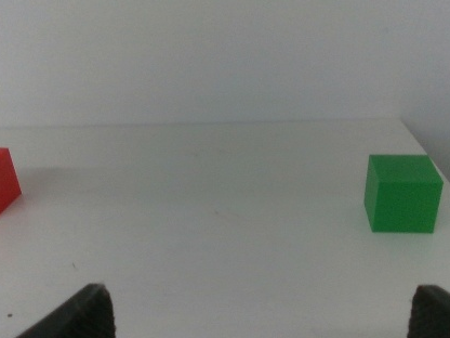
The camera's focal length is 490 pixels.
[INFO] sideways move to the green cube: 129 millimetres right
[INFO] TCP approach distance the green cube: 275 millimetres
